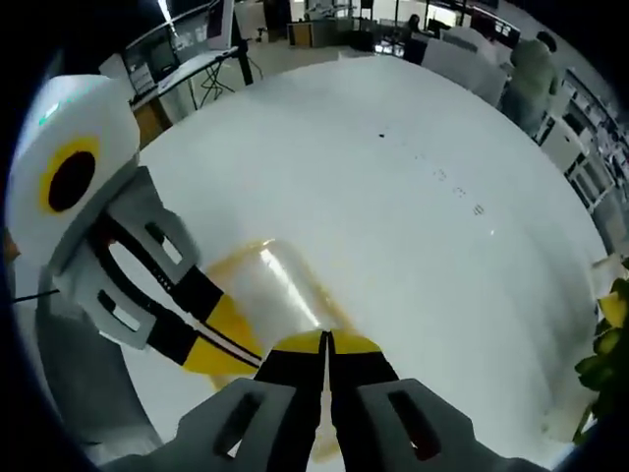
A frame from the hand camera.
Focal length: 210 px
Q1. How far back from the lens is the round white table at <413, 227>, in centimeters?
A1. Around 24.6 centimeters

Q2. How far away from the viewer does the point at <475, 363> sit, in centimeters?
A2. Around 16.3 centimeters

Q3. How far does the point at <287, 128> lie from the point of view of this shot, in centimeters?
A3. Around 35.6 centimeters

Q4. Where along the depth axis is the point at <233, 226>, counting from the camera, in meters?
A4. Around 0.262 meters

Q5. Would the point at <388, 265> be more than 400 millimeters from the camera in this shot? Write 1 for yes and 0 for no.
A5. 0

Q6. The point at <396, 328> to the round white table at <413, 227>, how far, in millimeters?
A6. Around 126 millimeters

